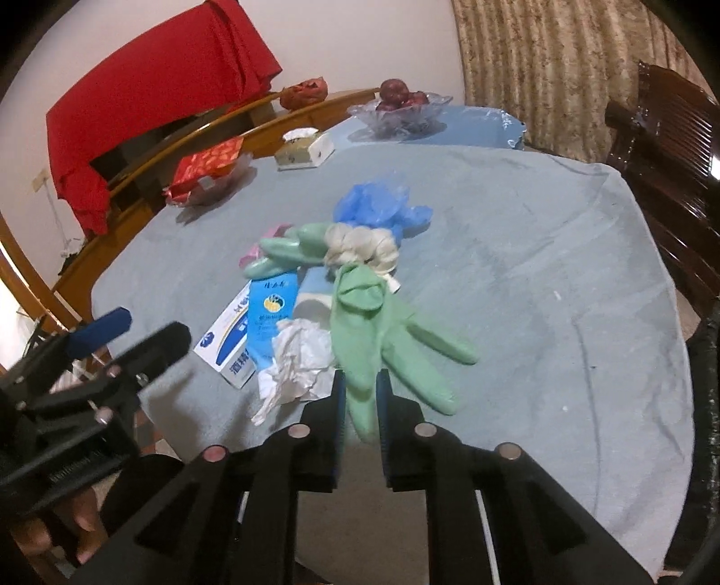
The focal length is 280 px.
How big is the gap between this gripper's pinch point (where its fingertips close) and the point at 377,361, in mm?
46

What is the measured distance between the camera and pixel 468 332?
0.207 m

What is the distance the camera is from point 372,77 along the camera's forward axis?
1424mm

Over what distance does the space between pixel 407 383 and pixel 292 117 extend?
133.8 centimetres

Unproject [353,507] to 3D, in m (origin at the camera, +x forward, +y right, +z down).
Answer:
(0.143, -0.004, 0.128)

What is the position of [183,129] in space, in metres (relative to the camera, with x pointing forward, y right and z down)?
(0.913, -0.844, -0.845)

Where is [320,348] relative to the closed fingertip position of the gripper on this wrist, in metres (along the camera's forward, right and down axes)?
(0.044, -0.026, -0.010)

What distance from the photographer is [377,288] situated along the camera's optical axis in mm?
197

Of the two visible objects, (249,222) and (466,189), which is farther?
(249,222)

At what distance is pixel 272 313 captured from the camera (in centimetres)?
23.4

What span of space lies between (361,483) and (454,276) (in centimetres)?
19.3

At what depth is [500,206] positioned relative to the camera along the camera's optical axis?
30.2 centimetres

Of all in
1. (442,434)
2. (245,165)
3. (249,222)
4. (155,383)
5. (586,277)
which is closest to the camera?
(442,434)

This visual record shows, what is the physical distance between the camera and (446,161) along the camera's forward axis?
40.8 centimetres

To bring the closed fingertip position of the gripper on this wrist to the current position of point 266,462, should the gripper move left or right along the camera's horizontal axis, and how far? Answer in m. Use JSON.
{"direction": "left", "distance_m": 0.027}

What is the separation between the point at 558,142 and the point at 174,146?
7.919ft

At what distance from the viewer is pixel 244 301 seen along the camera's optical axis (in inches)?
9.90

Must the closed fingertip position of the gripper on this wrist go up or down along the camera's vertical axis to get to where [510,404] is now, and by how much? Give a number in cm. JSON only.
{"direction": "down", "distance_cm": 3.0}

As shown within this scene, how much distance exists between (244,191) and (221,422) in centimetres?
54.1

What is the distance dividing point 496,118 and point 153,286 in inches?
39.15

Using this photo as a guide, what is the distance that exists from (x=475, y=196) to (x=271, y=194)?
1.252 feet

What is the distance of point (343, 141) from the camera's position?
25.77 inches

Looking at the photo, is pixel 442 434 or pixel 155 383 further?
pixel 155 383

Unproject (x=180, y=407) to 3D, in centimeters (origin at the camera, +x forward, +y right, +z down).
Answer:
(22.2, -18.1, 10.1)

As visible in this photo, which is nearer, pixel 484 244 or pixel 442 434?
pixel 442 434

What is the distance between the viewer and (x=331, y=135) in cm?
73.9

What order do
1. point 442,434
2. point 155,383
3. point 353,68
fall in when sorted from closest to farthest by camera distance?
point 442,434, point 155,383, point 353,68
